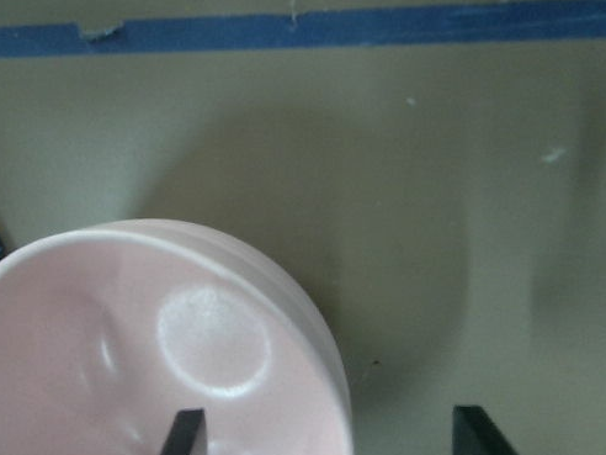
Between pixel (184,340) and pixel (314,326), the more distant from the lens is pixel (184,340).
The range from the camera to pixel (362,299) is 18.8 cm.
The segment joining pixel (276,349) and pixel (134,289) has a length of 5.4 cm.
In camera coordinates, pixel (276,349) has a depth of 19.6 cm.
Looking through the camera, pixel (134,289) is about 19.8 cm away.
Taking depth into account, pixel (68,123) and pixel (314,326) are 10.8 cm apart.
